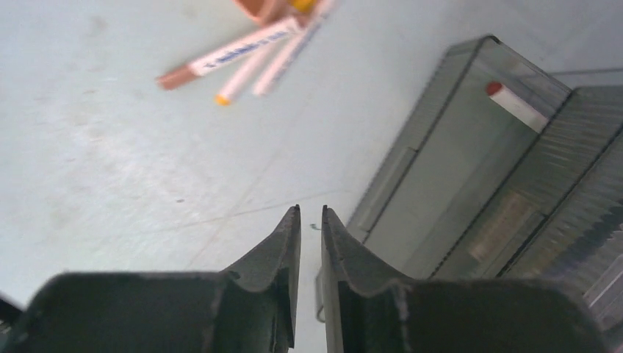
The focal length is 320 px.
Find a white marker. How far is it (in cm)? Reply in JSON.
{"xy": [286, 27], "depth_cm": 22.3}
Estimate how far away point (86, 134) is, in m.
0.26
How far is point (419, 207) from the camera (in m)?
0.29
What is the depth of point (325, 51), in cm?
25.1
